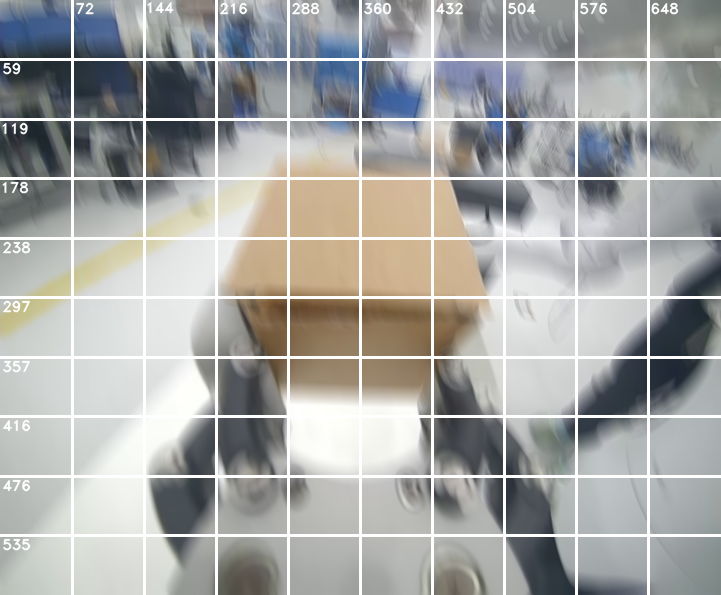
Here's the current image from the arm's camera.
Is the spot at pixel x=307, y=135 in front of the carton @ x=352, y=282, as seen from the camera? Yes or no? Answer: No
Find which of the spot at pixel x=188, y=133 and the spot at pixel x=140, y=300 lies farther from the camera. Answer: The spot at pixel x=188, y=133
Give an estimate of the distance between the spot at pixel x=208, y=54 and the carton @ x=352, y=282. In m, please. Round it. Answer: Approximately 5.3 m
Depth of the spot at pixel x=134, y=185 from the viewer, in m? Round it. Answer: Approximately 2.3 m
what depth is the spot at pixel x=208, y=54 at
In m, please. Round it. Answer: Approximately 3.5 m
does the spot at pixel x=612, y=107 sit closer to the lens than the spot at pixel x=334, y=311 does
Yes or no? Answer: No
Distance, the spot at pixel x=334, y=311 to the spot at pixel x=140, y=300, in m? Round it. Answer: Approximately 1.8 m
